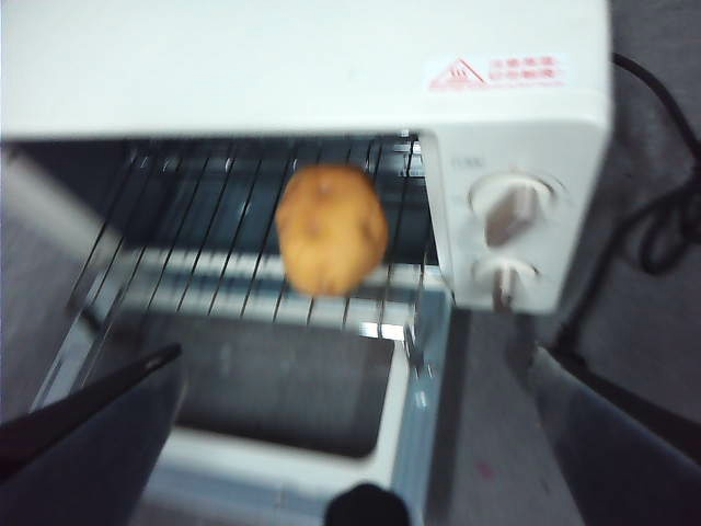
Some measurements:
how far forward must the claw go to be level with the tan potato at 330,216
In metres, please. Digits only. 0.141
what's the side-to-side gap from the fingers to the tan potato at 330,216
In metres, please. 0.015 to the left
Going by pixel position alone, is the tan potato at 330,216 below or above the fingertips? above
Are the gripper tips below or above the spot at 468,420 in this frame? above
